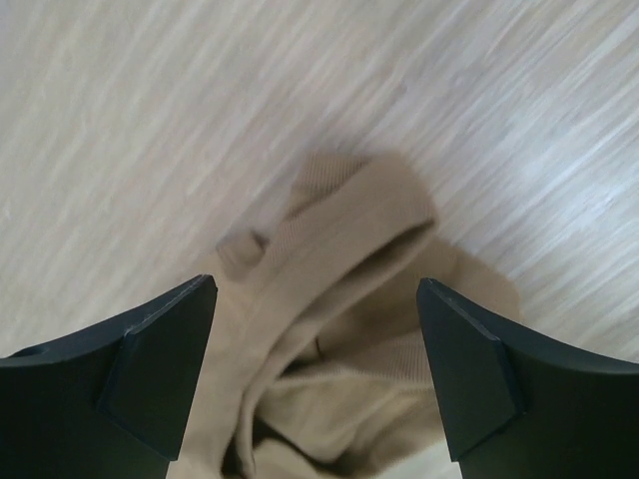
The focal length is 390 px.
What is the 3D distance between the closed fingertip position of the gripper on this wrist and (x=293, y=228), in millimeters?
75

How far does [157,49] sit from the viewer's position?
0.245 m

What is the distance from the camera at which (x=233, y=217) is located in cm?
24.4

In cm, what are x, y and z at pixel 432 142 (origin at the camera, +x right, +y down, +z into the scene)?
(5.8, -5.1, 20.4)

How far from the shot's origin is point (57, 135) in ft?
0.912

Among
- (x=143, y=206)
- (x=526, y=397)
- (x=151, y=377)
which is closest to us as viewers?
(x=526, y=397)

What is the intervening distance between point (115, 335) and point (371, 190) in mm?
150

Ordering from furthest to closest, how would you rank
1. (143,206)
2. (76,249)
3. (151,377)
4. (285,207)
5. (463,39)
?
(76,249) → (143,206) → (285,207) → (463,39) → (151,377)

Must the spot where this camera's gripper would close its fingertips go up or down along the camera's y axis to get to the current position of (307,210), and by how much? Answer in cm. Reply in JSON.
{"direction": "up", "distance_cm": 3.4}

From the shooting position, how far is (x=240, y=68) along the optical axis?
0.756 feet

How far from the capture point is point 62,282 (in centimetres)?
29.5

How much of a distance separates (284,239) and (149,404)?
134 millimetres

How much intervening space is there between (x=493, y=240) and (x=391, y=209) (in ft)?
0.181

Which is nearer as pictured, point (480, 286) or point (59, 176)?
point (480, 286)

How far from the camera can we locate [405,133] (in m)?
0.207

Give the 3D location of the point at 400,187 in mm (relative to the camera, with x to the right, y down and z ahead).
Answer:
(42, -27, 204)

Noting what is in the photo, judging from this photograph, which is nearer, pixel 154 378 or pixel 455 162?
pixel 154 378

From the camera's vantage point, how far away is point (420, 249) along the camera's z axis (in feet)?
0.664

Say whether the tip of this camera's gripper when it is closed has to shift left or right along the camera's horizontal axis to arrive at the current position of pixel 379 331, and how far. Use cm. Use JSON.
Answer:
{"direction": "right", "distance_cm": 3.6}

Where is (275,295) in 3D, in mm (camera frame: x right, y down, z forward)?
(-26, 32, 218)

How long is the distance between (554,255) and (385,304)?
89mm

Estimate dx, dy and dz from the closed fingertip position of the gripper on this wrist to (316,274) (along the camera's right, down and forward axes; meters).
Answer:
(0.000, 0.001, 0.061)

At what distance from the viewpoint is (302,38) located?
217 millimetres

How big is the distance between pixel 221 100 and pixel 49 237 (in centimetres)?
17.6

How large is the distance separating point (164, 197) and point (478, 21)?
0.685ft

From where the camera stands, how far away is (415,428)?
8.52 inches
